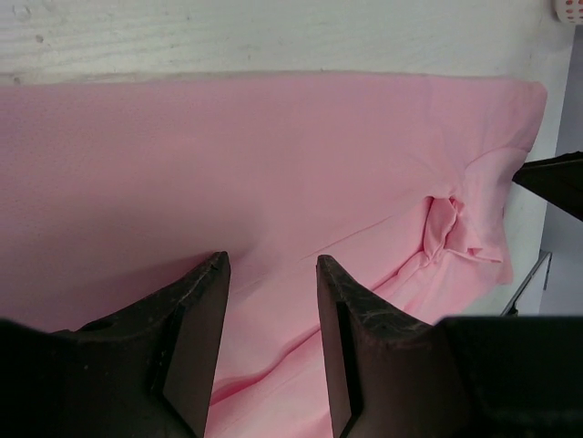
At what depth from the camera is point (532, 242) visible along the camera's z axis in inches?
23.38

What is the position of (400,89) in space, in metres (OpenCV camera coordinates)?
(0.076, -0.087, 0.234)

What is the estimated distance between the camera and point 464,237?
0.333m

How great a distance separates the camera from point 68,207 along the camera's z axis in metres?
0.118

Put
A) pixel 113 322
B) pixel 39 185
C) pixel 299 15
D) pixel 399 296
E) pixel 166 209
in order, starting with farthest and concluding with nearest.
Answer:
pixel 399 296, pixel 299 15, pixel 166 209, pixel 39 185, pixel 113 322

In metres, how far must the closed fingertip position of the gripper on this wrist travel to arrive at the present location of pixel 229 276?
0.022

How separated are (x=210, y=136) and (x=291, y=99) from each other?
0.049 meters

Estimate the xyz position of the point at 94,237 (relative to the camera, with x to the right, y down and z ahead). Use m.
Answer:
(-0.067, 0.005, 0.125)

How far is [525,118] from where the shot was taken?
0.389m

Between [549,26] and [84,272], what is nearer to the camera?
[84,272]

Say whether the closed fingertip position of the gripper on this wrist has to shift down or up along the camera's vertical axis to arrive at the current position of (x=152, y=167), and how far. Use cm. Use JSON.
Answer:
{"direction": "up", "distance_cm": 3.7}

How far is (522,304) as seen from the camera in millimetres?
642

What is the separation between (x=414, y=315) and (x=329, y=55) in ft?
0.783

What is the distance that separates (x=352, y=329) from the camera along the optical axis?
7.9cm

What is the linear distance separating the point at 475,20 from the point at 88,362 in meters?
0.347

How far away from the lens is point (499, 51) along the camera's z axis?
332mm

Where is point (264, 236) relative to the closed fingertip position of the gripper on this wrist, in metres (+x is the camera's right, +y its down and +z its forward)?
(-0.005, -0.010, 0.031)

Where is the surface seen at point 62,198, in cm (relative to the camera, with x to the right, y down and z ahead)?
(-7.3, -0.8, 11.6)

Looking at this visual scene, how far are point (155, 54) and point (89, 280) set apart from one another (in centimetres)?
8.4

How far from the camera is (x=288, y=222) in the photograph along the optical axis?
7.45 inches

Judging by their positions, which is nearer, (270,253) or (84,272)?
(84,272)

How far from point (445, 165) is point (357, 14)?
16.1cm

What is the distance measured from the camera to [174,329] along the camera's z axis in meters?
0.083

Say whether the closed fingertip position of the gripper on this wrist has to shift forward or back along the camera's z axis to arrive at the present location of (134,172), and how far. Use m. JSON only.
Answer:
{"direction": "back", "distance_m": 0.019}

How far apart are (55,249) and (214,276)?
5.3 centimetres

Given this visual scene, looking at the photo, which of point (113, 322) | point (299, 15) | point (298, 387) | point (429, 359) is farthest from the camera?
point (298, 387)
